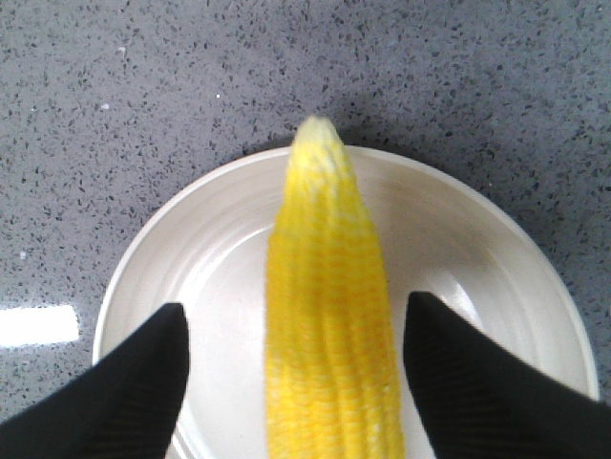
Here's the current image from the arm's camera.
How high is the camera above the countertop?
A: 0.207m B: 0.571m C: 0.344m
A
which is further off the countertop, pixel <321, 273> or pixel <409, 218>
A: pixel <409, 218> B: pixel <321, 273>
B
